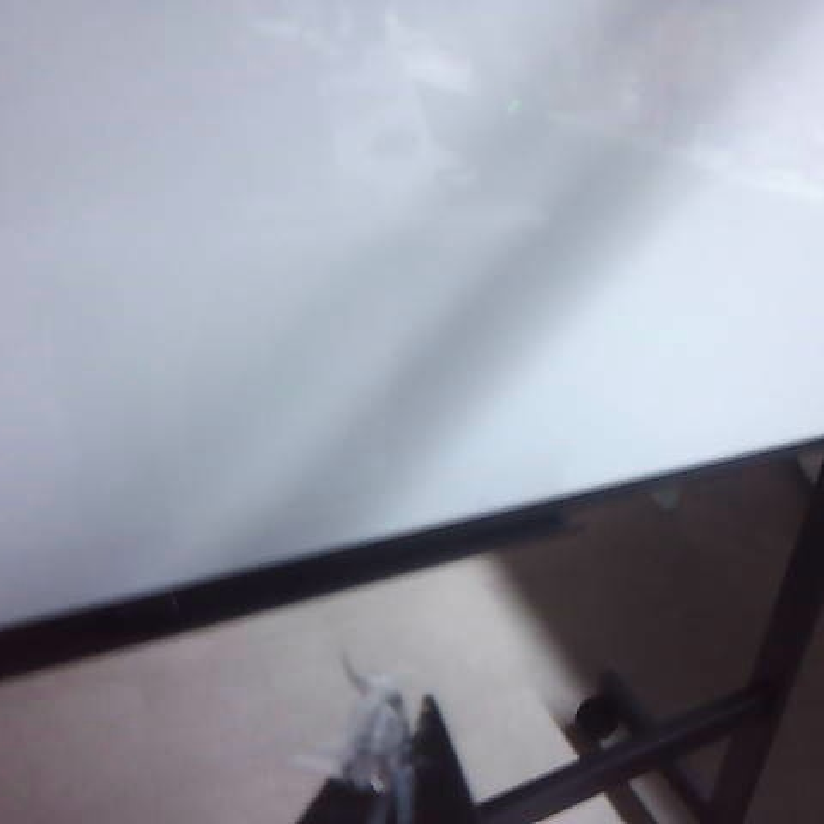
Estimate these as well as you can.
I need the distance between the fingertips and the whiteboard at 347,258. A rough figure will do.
I'd put it at 35 cm.

